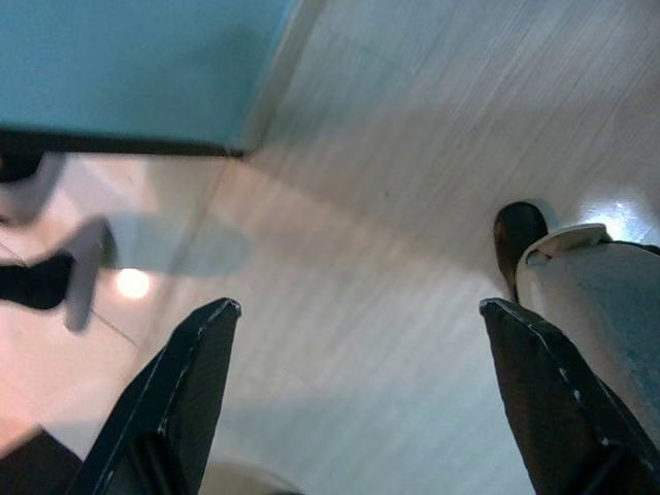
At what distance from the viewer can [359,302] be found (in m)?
0.69

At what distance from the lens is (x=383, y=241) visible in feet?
2.17

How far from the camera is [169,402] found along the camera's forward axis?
7.1 cm

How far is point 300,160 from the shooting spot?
2.212ft

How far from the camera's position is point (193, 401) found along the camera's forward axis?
78mm

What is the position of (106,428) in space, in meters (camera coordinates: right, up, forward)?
(-0.037, -0.029, 0.067)

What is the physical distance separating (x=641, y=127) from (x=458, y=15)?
284 millimetres

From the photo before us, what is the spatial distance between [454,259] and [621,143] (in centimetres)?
26.6

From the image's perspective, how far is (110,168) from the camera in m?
0.79

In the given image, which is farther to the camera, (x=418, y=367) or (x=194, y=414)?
(x=418, y=367)

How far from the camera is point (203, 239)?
759mm

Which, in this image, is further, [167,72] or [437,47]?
[437,47]

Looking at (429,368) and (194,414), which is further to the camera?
(429,368)

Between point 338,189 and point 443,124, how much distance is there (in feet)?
0.60

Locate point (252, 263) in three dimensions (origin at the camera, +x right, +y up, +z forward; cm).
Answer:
(-14.5, -2.9, 73.7)

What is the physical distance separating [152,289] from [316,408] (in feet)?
1.29

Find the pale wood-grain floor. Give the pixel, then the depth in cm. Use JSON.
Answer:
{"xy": [383, 133], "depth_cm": 63.1}

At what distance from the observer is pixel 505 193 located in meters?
0.60
